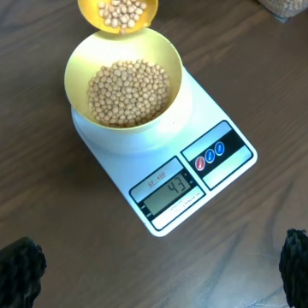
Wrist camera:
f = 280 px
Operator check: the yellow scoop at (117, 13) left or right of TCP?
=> left
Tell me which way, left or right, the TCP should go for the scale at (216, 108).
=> right
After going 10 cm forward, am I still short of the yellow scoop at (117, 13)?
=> yes
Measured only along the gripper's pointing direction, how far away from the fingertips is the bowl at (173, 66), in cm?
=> 23.2 cm
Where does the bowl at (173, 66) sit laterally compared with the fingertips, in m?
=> right by 0.013 m
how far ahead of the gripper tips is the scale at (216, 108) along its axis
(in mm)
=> 253 mm
